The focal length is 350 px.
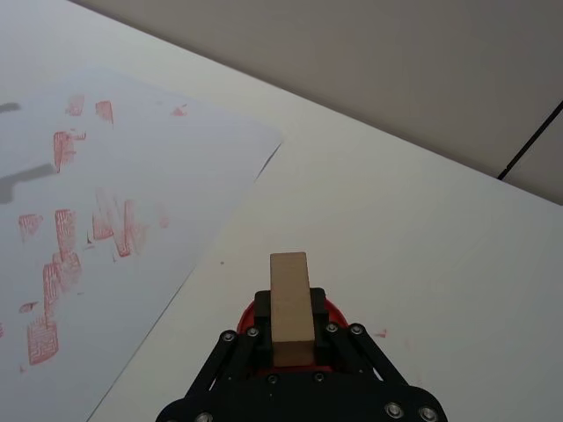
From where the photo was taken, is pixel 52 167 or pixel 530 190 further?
pixel 530 190

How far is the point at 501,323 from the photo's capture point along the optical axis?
0.233m

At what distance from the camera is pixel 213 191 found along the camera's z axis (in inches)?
10.04

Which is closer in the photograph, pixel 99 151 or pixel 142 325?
pixel 142 325

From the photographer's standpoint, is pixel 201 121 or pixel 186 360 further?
pixel 201 121

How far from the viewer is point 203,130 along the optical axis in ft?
0.969

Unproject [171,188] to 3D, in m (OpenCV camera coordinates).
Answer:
(-0.081, -0.016, 0.249)

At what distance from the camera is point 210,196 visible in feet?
0.826

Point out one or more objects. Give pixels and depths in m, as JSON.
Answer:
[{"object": "stamp", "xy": [290, 303], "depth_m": 0.151}]

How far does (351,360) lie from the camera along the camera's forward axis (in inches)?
4.99

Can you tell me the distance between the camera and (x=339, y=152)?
12.34 inches

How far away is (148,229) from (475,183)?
0.949ft

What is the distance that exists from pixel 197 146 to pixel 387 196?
16.2 cm

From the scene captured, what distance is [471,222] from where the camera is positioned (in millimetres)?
289

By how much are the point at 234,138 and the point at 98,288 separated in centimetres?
16.0

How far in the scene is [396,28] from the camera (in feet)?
1.037

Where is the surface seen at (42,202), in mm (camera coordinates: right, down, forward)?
(-157, -5, 223)

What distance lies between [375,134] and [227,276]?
213 mm
